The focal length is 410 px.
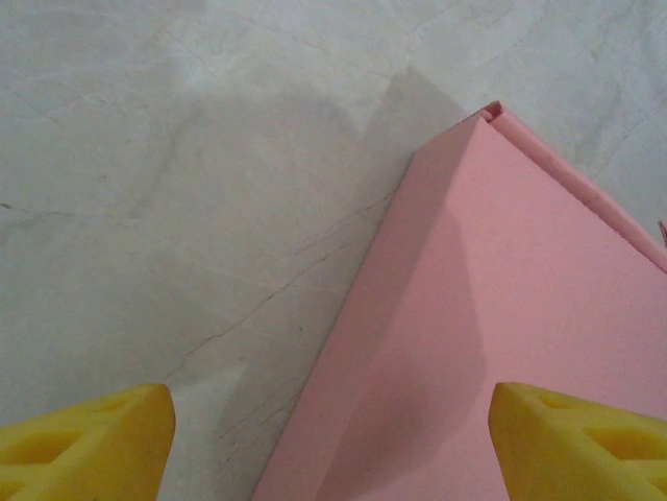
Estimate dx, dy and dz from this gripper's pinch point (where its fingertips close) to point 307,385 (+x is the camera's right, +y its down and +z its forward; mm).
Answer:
(-7, 9, 42)

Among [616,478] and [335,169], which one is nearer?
[616,478]

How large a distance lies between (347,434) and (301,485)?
0.063 feet

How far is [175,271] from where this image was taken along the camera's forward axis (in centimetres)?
12.5

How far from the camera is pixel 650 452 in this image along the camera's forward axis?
0.066 meters

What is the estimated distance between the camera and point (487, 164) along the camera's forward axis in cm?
12.1

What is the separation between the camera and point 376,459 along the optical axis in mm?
103

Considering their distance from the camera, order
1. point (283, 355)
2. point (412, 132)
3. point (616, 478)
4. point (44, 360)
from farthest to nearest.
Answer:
point (412, 132) > point (283, 355) > point (44, 360) > point (616, 478)

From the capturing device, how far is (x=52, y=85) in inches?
4.60

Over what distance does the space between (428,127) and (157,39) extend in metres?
0.103

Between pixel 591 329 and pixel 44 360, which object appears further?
pixel 591 329

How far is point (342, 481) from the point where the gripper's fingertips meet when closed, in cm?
2.2

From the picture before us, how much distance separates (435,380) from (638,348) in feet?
0.295

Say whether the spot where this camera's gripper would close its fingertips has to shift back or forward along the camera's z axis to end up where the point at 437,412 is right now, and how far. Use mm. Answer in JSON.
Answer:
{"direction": "forward", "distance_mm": 18}

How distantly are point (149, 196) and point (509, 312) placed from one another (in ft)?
0.375

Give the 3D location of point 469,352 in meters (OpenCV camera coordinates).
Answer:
(0.040, 0.029, 0.116)

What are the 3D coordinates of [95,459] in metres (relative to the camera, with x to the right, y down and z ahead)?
(-0.037, 0.033, 0.064)

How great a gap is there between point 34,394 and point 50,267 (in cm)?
3.4

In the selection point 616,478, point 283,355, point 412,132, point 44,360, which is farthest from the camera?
point 412,132

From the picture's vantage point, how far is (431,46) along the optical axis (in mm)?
169

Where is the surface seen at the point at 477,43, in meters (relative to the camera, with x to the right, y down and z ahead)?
(0.066, -0.092, 0.178)

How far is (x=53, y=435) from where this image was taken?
2.76 inches

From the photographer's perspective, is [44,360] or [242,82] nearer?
[44,360]

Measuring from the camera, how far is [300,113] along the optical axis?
145 mm

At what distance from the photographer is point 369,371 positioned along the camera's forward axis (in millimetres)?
104

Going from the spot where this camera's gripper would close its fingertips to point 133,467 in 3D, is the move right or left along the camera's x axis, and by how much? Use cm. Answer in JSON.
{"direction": "left", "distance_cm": 3.7}

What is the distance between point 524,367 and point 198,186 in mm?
116
